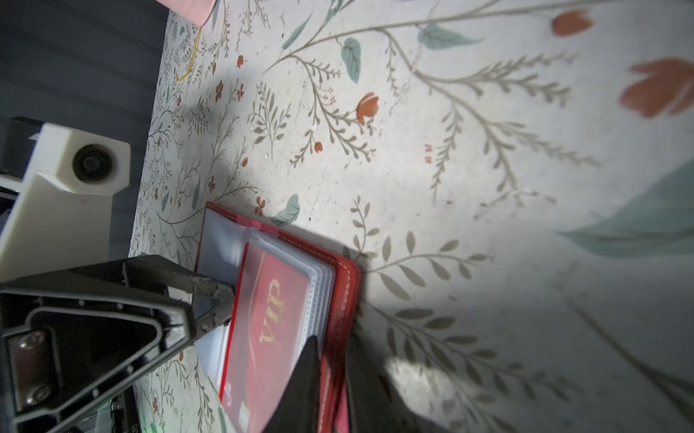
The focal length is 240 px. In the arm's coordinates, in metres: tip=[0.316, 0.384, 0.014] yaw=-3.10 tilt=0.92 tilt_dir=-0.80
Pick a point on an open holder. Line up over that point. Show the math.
Open holder: pixel (344, 293)
Going straight down, the gripper lands at: (337, 351)
Error right in the image ≈ 0.007 m
Error up in the image ≈ 0.022 m
Image right, in the arm's axes = (cos(yaw), sin(yaw)) = (cos(-3.10), sin(-3.10)) = (-0.999, -0.042)
Image up, in the arm's axes = (-sin(yaw), cos(yaw)) = (0.042, -0.999)
Move = error right · image right + error up · image up = 0.007 · (-0.999, -0.042) + 0.022 · (0.042, -0.999) = (-0.006, -0.022) m
Target = tip + move = (0.316, 0.384) + (-0.006, -0.022) = (0.310, 0.362) m
Distance to move = √((-0.006)² + (-0.022)²) = 0.023 m
Lined up already (within 0.02 m)? 0.023 ≥ 0.02, so no
